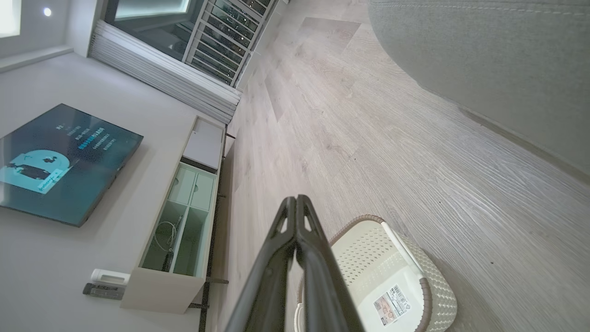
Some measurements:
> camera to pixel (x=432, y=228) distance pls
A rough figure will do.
50 cm.
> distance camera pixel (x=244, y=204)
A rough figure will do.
166 cm.
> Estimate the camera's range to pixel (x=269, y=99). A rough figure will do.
216 cm.
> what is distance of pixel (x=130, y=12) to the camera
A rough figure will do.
357 cm.
